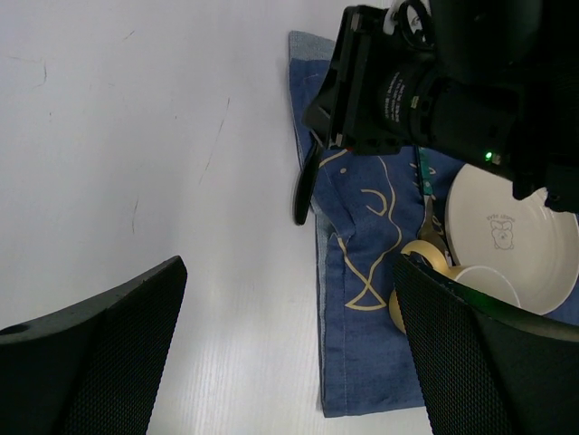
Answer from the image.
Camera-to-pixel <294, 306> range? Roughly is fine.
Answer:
342 mm
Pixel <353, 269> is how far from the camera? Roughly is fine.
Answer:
356 mm
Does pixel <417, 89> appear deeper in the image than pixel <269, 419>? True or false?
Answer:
false
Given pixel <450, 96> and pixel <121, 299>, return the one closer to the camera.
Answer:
pixel <121, 299>
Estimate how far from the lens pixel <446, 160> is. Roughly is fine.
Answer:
417 mm
